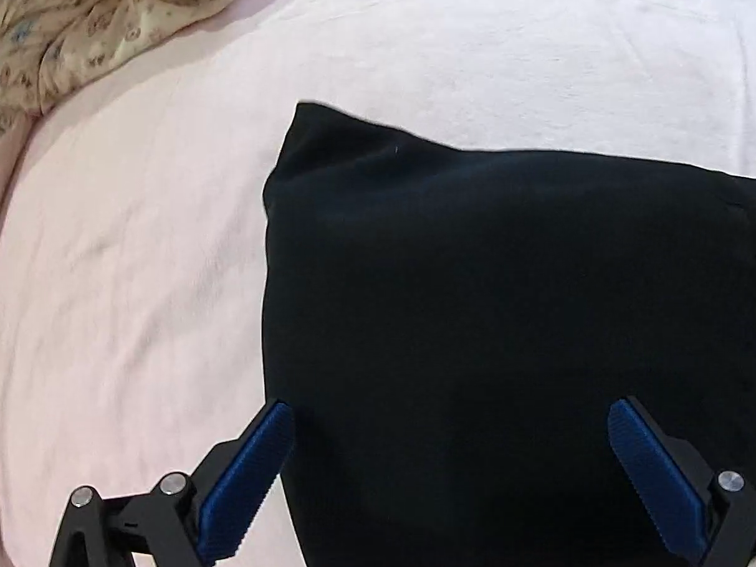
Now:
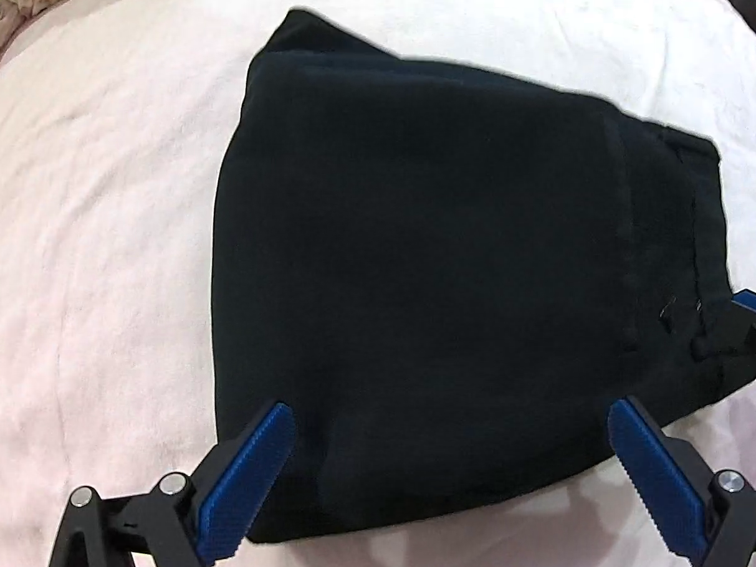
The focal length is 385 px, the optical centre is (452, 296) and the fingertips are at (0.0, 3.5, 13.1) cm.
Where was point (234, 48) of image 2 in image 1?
[254, 148]
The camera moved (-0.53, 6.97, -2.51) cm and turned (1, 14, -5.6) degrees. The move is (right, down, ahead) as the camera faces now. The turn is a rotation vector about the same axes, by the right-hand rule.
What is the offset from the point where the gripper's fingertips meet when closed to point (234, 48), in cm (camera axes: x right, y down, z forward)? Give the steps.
In image 1: (254, 148)
Lens distortion: too large to triangulate
Depth by eye ≈ 19.0 cm
Right of the camera ≈ -14.9 cm
Down from the camera ≈ -16.9 cm
Offset = (right, down, depth) − fingertips = (-14.9, -16.9, 19.0) − (0.0, 3.5, 13.1) = (-14.9, -20.4, 5.9) cm
Between the fingers? no
